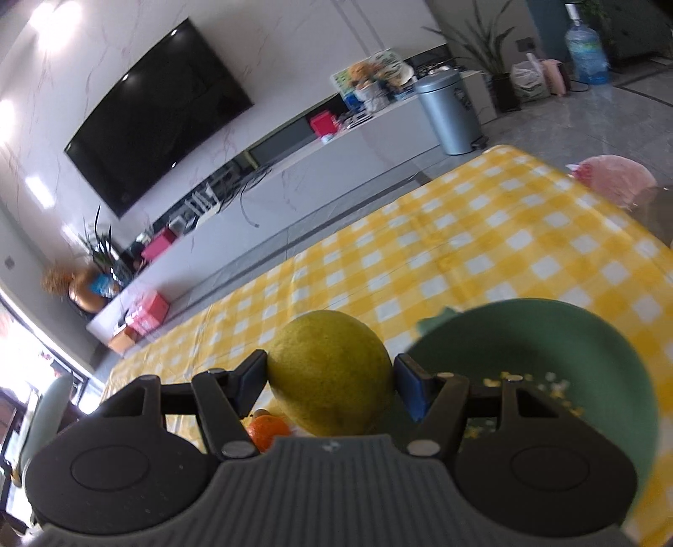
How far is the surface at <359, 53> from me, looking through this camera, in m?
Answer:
1.441 metres
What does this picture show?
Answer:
A black gripper holds a large round yellow-green fruit over a table with a yellow and white checked cloth and a green bowl, in a room with a wall-mounted television.
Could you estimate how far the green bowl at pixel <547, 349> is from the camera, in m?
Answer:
0.197 metres
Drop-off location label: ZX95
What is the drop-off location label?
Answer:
The drop-off location label is ZX95.
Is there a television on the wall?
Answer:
Yes, there is.
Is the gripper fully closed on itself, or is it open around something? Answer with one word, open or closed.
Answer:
Open
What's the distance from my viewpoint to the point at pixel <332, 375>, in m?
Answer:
0.113 metres
